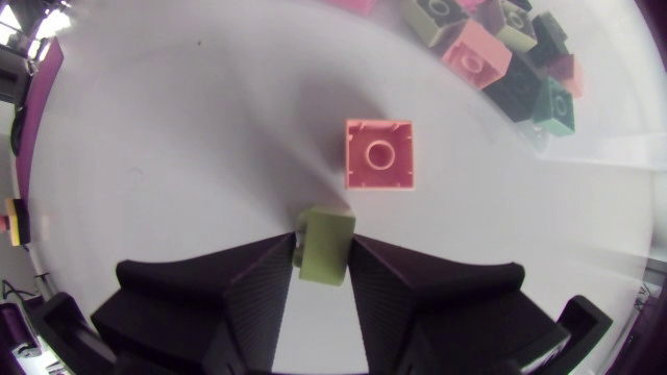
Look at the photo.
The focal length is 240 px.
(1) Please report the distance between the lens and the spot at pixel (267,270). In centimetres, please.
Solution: Maybe 7 centimetres.
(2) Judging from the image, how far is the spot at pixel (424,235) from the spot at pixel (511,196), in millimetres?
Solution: They're about 68 millimetres apart.
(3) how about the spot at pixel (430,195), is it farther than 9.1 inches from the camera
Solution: no
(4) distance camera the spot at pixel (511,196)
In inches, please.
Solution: About 5 inches from the camera.
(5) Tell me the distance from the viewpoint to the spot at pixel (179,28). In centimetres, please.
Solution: Somewhere near 14 centimetres.
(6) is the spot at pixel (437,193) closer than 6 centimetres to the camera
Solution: no
